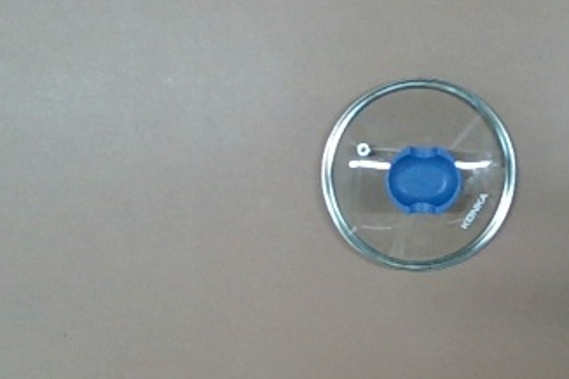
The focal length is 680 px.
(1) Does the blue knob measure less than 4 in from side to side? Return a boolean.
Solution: True
